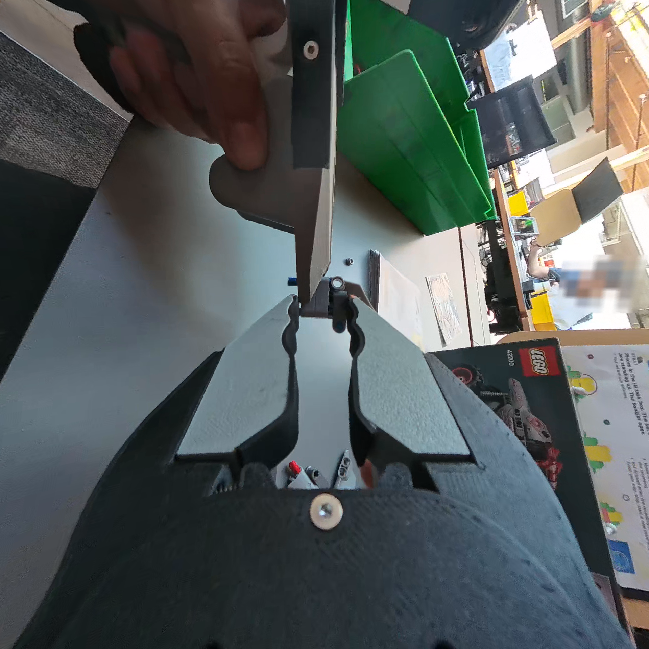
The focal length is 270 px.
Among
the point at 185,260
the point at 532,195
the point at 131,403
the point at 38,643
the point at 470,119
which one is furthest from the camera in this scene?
the point at 532,195

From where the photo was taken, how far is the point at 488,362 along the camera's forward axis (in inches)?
12.33

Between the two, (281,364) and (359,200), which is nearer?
(281,364)

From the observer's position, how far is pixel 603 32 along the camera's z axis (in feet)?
14.863

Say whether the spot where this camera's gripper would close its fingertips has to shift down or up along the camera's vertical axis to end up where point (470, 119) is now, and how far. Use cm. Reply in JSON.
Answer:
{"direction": "up", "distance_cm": 32.8}

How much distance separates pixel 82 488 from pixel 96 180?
3.326 ft

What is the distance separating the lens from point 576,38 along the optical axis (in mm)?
4582

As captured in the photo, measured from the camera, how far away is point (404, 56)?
207mm

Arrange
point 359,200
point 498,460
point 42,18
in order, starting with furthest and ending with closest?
point 42,18 → point 359,200 → point 498,460

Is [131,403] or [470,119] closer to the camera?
[131,403]

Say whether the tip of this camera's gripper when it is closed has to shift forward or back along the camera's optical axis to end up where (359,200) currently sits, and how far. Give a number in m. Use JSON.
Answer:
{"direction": "forward", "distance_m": 0.166}

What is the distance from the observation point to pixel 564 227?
1694 mm

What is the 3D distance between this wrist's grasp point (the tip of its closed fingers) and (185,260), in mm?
82

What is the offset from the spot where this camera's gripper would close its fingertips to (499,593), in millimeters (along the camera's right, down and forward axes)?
(27, 54, -112)

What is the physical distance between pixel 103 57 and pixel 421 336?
0.364m

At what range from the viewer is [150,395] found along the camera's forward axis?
13.0 cm

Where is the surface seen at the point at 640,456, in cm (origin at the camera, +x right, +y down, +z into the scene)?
(39.4, 16.5, 33.9)

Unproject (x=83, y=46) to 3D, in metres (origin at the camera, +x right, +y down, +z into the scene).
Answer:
(-0.111, -0.128, 0.125)

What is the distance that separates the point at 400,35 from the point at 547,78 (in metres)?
7.124

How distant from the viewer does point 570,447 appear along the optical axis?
0.832 feet

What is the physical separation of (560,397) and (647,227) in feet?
23.009

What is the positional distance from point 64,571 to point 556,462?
0.350 m

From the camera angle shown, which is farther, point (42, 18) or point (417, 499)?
point (42, 18)

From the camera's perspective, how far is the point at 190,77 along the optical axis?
11.9cm

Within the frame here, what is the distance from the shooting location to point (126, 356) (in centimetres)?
12.6

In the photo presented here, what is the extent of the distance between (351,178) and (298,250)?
23.1 centimetres

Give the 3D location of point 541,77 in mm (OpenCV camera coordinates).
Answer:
(3763, -4286, 4733)
